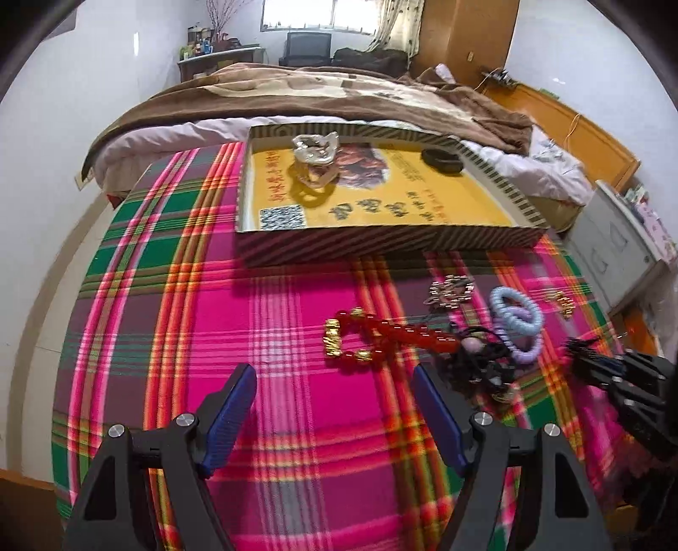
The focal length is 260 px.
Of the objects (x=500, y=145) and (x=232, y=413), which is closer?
(x=232, y=413)

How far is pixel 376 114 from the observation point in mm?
603

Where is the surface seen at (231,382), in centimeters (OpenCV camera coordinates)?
(-4.3, 3.5, 9.6)

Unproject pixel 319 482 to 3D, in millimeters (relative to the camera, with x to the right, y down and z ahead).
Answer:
(-8, 95, 109)

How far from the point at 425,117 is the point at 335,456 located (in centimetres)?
101.0

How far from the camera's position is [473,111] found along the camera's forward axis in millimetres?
1051

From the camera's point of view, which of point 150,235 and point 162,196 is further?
point 162,196

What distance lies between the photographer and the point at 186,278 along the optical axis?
17.3cm

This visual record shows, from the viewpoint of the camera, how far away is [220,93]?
591 mm

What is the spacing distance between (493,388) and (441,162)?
0.969 feet

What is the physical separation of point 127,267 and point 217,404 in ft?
0.58

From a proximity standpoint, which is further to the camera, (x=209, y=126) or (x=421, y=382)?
(x=209, y=126)

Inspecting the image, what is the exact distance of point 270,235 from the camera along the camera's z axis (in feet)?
0.53

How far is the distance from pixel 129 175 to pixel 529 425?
87.4cm

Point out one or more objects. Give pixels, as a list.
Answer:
- red bead bracelet [382,335]

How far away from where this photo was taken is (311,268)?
19.0 centimetres

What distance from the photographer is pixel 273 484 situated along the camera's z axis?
10.5 cm

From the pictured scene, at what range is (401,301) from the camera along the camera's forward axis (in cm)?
18.1
